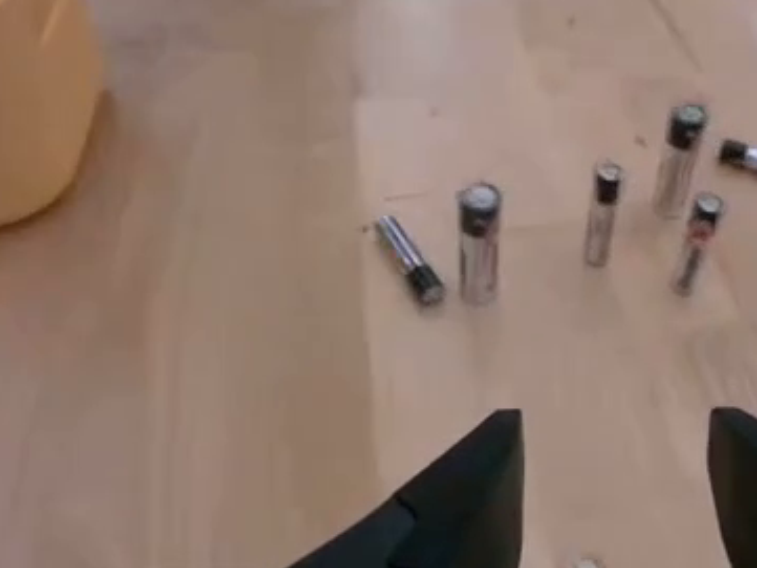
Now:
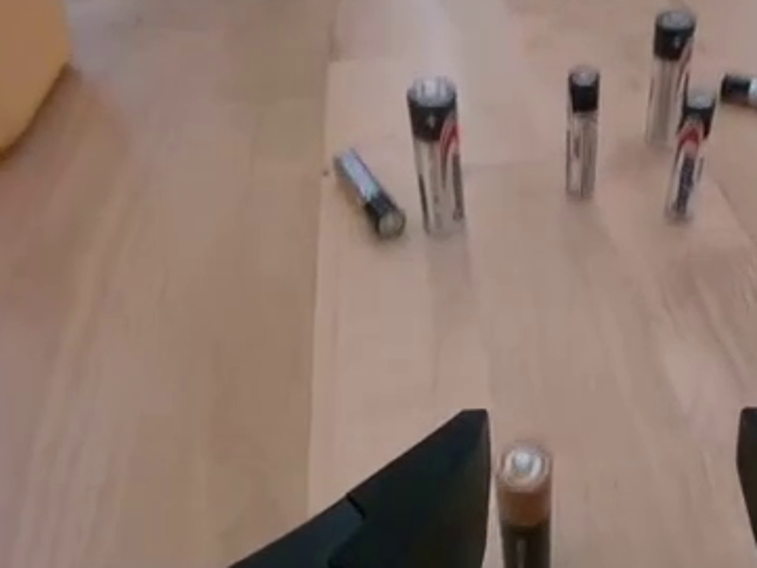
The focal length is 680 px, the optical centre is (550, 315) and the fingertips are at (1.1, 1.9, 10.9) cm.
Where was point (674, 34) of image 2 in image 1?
[687, 127]
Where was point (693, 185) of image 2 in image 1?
[698, 269]
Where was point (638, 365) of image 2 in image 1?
[649, 437]
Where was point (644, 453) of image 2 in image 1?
[656, 521]
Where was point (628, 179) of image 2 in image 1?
[637, 246]
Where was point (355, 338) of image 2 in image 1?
[410, 406]
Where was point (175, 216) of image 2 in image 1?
[233, 272]
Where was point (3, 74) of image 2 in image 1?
[62, 125]
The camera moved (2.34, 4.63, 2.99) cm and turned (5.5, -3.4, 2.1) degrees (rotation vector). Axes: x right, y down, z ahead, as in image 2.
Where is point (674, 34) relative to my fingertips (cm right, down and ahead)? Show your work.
Same point in image 1: (687, 127)
Lens distortion: small
Corrected for the turn = (687, 127) rotated by (-5.5, 3.4, -2.1) degrees = (720, 188)
Disparity in y = 188 - 34 = 154 px
Pixels from centre = 188 - 315 = -127 px
Depth = (focal length * move down - pixels from centre * move ahead) / disparity = (680 * 4.63 - (-127) * 2.99) / 154 = (3148.4 - (-379.73)) / 154 = 3528.13 / 154 = 22.9 cm
Right of the camera = (x - centre x) * depth / focal length = (674 - 550) * 22.9 / 680 = 4.2 cm
Down from the camera = (y - centre y) * depth / focal length = (34 - 315) * 22.9 / 680 = -9.5 cm
Offset = (right, down, depth) - fingertips = (4.2, -9.5, 22.9) - (1.1, 1.9, 10.9) = (3.1, -11.4, 12.0) cm
Would the fingertips close on that exact spot? no
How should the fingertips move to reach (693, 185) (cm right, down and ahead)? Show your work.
Same point in image 1: (698, 269)
Lens distortion: small
Corrected for the turn = (698, 269) rotated by (-5.5, 3.4, -2.1) degrees = (740, 328)
Disparity in y = 328 - 185 = 143 px
Pixels from centre = 328 - 315 = 13 px
Depth = (focal length * move down - pixels from centre * move ahead) / disparity = (680 * 4.63 - 13 * 2.99) / 143 = (3148.4 - 38.87) / 143 = 3109.53 / 143 = 21.7 cm
Right of the camera = (x - centre x) * depth / focal length = (693 - 550) * 21.7 / 680 = 4.6 cm
Down from the camera = (y - centre y) * depth / focal length = (185 - 315) * 21.7 / 680 = -4.1 cm
Offset = (right, down, depth) - fingertips = (4.6, -4.1, 21.7) - (1.1, 1.9, 10.9) = (3.5, -6.0, 10.8) cm
Would the fingertips close on that exact spot? no
